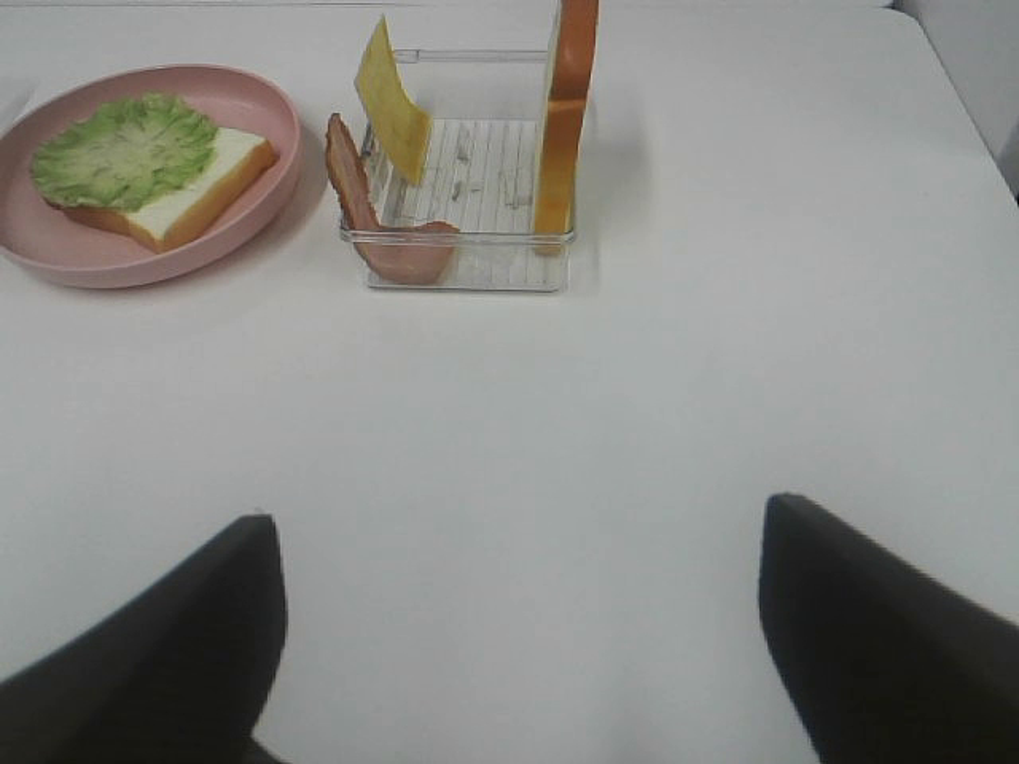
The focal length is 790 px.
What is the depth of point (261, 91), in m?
0.557
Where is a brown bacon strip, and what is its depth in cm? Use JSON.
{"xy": [402, 263], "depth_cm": 46.0}
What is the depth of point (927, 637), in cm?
7.8
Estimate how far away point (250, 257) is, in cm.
49.3
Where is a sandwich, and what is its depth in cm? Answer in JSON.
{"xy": [147, 171], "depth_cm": 49.6}
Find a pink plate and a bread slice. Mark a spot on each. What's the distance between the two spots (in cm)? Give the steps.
Pink plate: at (69, 253), depth: about 48.9 cm
Bread slice: at (171, 222), depth: about 47.8 cm
Offset across the image: about 6.8 cm
Depth offset = 48.9 - 47.8 = 1.1 cm
Distance = sqrt(offset across the image^2 + depth offset^2) = sqrt(6.8^2 + 1.1^2) = 6.9 cm
